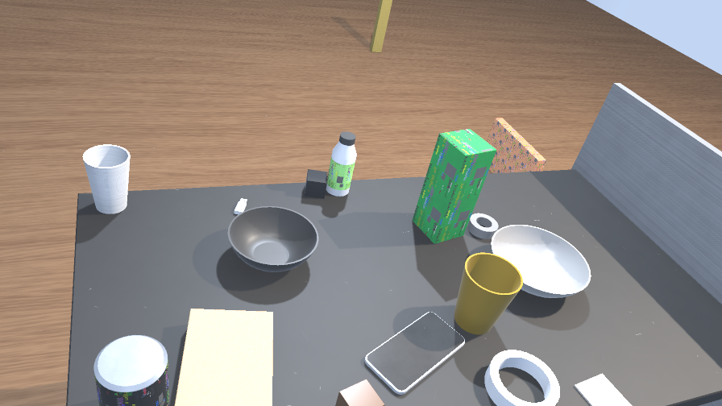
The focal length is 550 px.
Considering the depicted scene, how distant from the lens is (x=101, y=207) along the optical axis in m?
0.925

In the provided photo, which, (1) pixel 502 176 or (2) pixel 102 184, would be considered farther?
(1) pixel 502 176

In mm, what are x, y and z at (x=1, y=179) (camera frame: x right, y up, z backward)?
(-1285, 85, -1980)

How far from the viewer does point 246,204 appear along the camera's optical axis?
1014mm

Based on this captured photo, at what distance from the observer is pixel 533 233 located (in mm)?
1058

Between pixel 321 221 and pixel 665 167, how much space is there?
0.720m

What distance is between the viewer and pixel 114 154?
0.927 meters

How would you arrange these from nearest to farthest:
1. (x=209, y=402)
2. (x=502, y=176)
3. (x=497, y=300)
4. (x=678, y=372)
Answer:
(x=209, y=402)
(x=497, y=300)
(x=678, y=372)
(x=502, y=176)

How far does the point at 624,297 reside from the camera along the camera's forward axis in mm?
1014

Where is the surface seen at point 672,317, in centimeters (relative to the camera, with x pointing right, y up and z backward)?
(55.8, -20.6, -99.4)

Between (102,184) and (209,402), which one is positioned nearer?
(209,402)

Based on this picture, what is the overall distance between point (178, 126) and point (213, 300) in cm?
182.8

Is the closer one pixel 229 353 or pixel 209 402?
pixel 209 402

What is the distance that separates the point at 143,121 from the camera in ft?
8.071

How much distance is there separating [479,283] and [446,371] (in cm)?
16.3

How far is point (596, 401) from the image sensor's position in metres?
0.807

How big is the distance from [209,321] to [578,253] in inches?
26.12

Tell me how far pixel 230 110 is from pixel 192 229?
184.0 cm

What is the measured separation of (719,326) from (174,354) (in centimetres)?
93.3

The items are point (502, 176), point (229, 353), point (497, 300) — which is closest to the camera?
point (229, 353)

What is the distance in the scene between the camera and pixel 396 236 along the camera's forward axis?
3.384ft

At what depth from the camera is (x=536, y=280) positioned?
99.9 centimetres

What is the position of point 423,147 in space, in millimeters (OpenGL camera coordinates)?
(309, 274, -2748)
